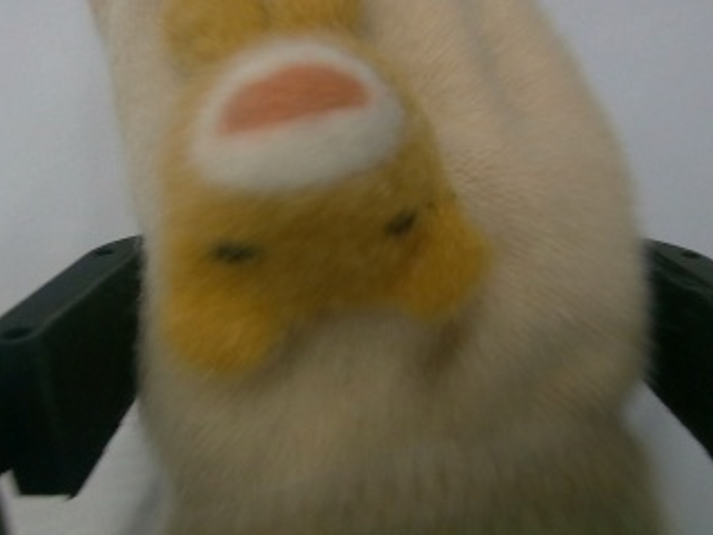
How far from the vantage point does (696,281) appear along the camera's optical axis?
7.1cm

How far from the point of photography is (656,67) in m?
0.120

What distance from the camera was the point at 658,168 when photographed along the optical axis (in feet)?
0.377

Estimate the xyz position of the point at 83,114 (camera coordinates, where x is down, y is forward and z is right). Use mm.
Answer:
(-40, 127, -72)

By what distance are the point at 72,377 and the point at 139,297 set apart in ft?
0.060

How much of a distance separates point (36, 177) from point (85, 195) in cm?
1.4

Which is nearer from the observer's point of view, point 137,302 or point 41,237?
point 137,302

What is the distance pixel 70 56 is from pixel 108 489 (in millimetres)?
111

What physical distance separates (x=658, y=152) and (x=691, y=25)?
38 millimetres

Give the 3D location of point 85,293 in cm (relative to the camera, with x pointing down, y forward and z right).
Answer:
(0.4, 6.9, -3.9)

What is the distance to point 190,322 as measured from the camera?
0.235 feet

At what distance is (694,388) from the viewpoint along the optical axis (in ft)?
0.235

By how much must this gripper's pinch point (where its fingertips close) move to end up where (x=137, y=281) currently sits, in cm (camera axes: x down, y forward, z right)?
(0.7, -2.7, -4.2)

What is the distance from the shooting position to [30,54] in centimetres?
13.2

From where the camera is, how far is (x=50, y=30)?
0.133m

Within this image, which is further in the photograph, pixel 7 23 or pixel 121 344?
pixel 7 23

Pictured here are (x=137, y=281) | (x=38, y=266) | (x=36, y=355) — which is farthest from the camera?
(x=38, y=266)

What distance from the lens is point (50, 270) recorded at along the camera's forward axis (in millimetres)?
117

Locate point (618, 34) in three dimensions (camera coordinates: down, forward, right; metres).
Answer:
(-0.060, 0.122, 0.067)

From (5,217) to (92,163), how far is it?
0.025 m

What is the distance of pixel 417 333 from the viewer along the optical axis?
7.4cm

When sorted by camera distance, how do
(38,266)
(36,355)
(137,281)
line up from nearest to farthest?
(36,355)
(137,281)
(38,266)

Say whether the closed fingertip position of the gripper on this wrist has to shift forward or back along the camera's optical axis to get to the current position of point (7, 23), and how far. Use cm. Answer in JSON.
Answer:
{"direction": "forward", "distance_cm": 2.6}

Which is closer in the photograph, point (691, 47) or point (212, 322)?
point (212, 322)

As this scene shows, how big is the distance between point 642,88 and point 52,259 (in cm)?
15.2

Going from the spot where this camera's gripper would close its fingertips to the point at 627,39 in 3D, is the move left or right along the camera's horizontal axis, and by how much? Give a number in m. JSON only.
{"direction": "right", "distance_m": 0.064}

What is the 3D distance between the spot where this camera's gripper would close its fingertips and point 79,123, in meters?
0.087
